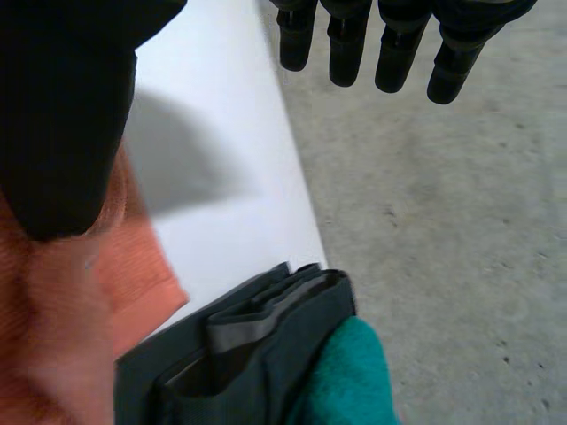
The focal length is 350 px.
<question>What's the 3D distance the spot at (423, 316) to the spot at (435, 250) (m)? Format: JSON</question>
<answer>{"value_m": 0.100}</answer>
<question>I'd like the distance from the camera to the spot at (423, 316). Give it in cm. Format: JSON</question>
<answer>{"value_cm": 49.9}</answer>
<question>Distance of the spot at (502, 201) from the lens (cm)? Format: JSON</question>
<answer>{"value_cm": 44.8}</answer>
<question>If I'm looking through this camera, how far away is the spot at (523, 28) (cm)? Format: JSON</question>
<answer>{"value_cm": 41.6}</answer>
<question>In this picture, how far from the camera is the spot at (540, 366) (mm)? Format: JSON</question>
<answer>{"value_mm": 460}</answer>
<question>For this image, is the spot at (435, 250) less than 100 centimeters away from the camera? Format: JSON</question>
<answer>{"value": true}</answer>
